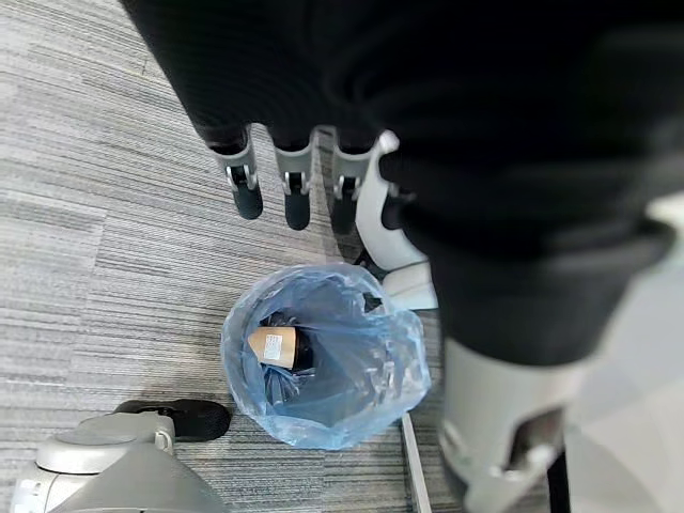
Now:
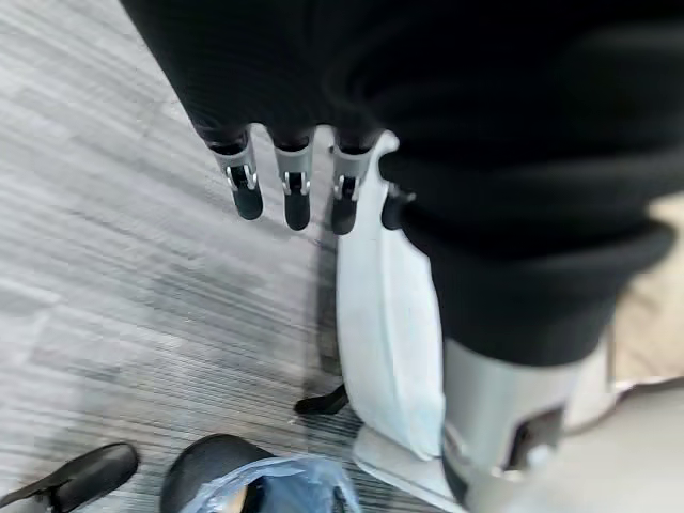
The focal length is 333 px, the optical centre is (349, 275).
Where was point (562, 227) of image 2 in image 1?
on the gripper
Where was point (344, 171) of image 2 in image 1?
on the gripper
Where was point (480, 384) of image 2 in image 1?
on the gripper
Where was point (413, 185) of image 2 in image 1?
on the gripper
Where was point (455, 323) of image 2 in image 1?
on the gripper
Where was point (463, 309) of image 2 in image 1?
on the gripper
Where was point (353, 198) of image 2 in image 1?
on the gripper
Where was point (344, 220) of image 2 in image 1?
on the gripper
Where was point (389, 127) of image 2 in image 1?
on the gripper
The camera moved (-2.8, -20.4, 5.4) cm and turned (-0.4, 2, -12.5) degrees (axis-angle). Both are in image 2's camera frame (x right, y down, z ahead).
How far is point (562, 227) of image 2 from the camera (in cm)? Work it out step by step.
In image 1: it moves with the camera, so can't triangulate
Estimated depth ≈ 5.0 cm
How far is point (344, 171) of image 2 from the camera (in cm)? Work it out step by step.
In image 1: it moves with the camera, so can't triangulate
Estimated depth ≈ 14.8 cm
